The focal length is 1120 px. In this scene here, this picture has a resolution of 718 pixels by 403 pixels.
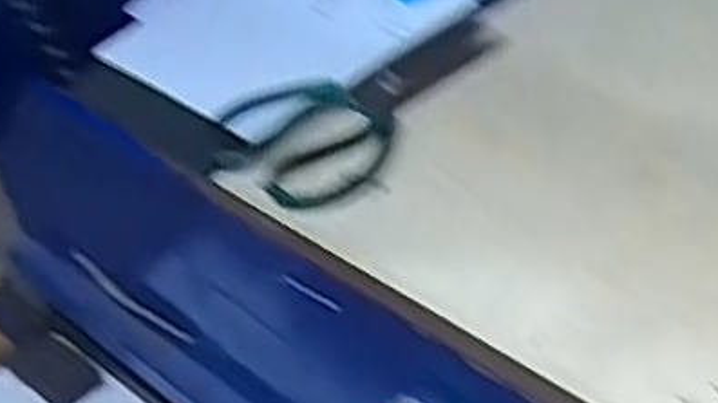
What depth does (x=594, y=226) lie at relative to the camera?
1.954ft

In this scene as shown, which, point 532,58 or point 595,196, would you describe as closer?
point 595,196

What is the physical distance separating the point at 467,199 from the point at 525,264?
63 mm

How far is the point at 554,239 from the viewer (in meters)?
0.590

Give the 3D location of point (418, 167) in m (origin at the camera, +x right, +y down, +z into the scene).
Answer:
(0.034, -0.020, 0.644)

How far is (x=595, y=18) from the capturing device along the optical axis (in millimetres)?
748

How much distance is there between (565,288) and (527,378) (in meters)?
0.083

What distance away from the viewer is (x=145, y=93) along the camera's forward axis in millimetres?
861

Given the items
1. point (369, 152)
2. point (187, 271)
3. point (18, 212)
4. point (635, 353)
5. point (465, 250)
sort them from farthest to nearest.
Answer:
point (18, 212) → point (187, 271) → point (369, 152) → point (465, 250) → point (635, 353)

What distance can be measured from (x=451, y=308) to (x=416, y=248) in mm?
57

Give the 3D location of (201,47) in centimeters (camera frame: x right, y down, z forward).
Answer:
(-11.8, -11.6, 85.8)

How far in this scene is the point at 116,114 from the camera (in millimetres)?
872

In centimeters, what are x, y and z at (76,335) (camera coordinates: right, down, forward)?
(-24.0, 11.4, 96.2)

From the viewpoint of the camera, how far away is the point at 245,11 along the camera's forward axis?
86.7cm

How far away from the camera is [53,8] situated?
0.846 metres

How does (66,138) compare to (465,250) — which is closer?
(465,250)

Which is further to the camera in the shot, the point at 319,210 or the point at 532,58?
the point at 532,58

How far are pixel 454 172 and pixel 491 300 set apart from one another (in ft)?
0.385

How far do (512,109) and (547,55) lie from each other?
0.063m

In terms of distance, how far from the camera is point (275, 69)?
2.677 feet

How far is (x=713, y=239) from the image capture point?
1.896ft

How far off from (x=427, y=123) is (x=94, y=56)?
11.93 inches

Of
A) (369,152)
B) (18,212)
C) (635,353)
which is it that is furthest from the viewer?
(18,212)
